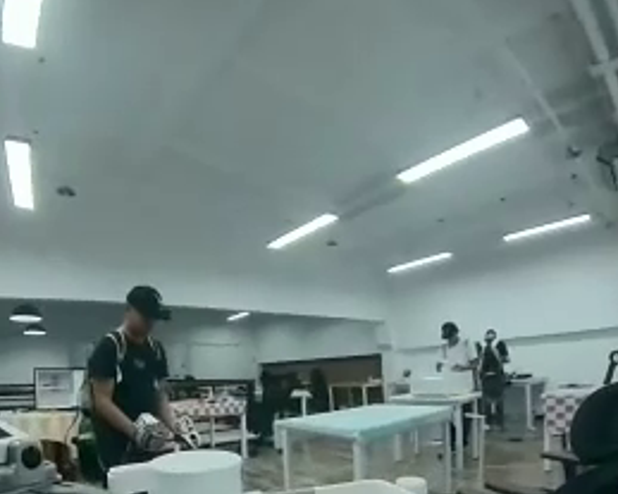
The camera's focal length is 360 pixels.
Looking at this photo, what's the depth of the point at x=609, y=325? 4.71 metres.
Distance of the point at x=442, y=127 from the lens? 4.02 metres.
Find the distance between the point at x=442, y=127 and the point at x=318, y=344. 4.13 metres.
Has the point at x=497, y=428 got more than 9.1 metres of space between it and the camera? Nope.
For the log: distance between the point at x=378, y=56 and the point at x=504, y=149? 2.02 metres.
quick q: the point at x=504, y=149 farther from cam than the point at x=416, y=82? Yep.
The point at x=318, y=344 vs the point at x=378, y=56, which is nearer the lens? The point at x=378, y=56.
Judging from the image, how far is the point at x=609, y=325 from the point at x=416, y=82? 4.66 metres.
